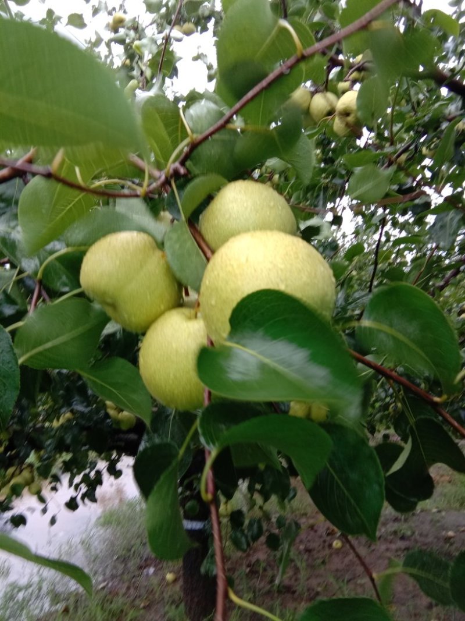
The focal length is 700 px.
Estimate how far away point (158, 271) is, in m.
0.43
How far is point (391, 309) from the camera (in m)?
0.40
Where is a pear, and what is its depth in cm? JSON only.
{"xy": [263, 272], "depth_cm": 35.8}
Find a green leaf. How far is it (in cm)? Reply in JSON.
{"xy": [281, 356], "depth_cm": 31.3}
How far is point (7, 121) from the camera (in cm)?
26.5
